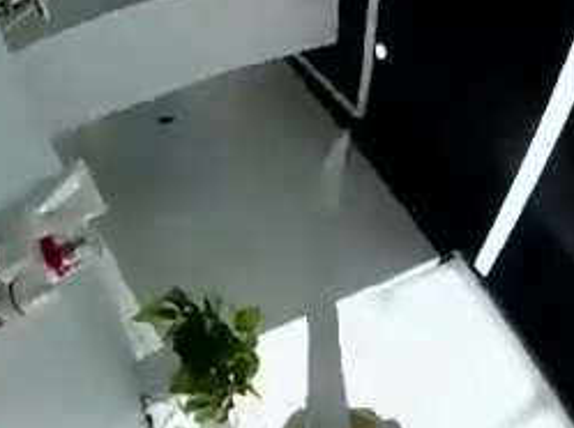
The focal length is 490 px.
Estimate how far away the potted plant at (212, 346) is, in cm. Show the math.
True span ≈ 32.3 cm
Opposite edges: (187, 292), (237, 398)
Apparent span = √((237 - 187)² + (398 - 292)²) = 117 px
Distance = focal length × true span / apparent span = 490 × 32.3 / 117 = 135.3 cm
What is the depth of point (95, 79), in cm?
259.7
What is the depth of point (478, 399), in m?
2.820
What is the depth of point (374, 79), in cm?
337.2
